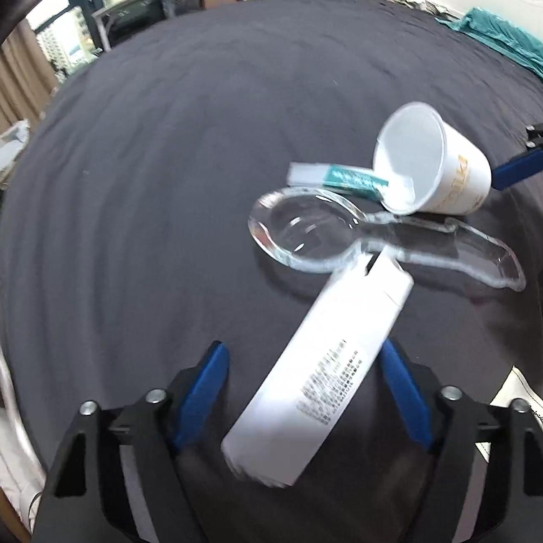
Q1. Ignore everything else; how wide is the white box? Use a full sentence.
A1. Side to side, the width of the white box is about 1.5 inches.

